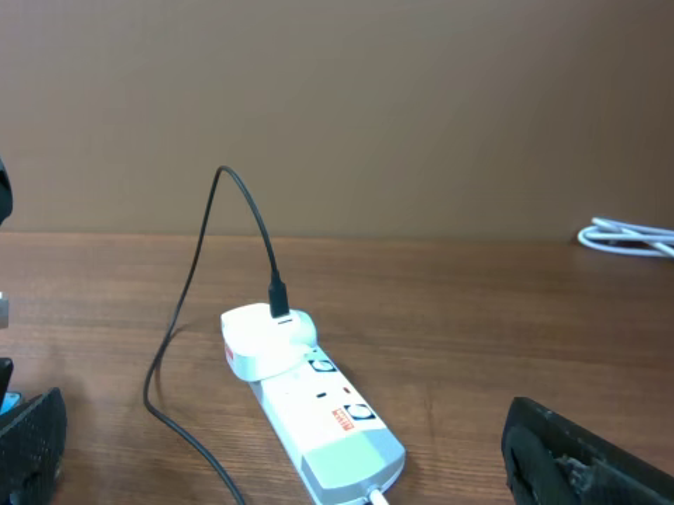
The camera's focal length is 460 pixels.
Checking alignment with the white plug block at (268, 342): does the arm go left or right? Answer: left
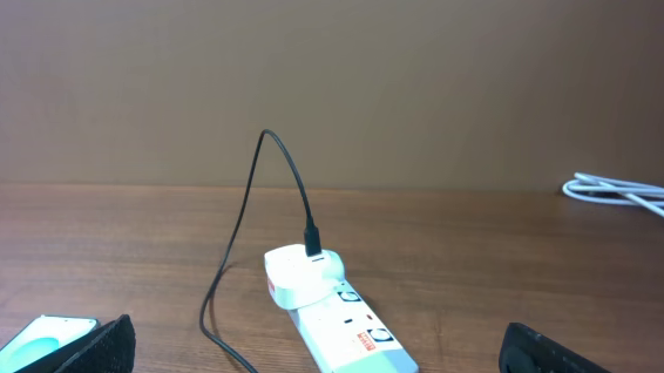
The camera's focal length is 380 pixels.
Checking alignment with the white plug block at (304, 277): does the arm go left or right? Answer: left
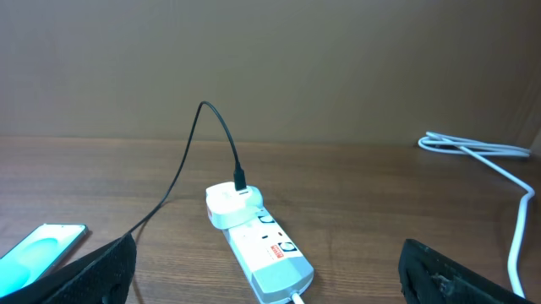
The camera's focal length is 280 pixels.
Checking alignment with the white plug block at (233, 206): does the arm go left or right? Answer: left
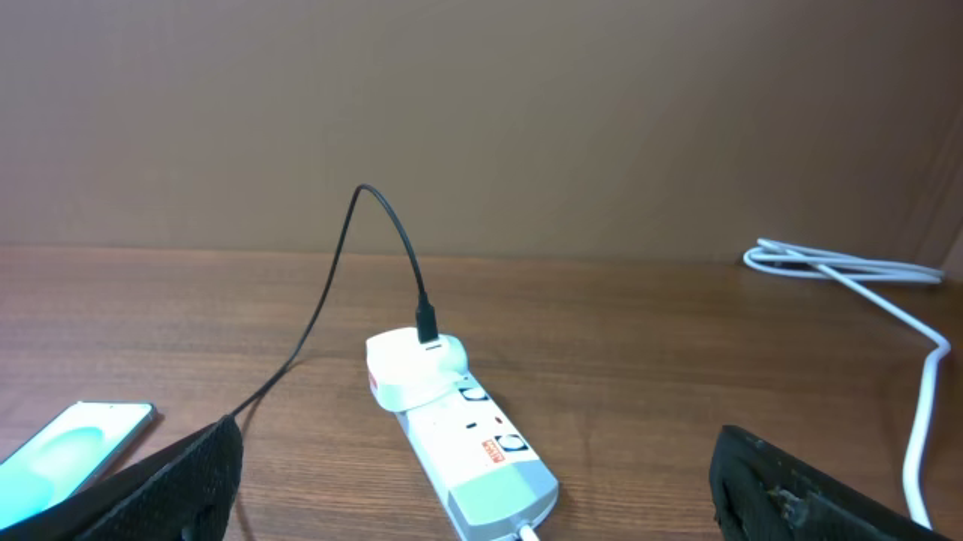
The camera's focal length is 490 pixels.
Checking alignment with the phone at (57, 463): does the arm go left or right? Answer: left
